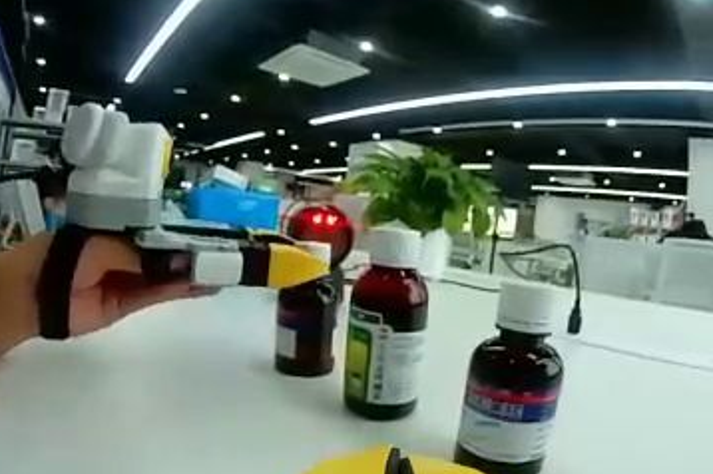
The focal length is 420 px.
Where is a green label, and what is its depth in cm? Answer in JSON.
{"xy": [385, 333], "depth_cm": 23.9}
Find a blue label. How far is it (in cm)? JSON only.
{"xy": [508, 407], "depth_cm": 18.0}
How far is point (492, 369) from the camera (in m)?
0.187
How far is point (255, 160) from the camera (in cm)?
566.3
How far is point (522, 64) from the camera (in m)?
3.770
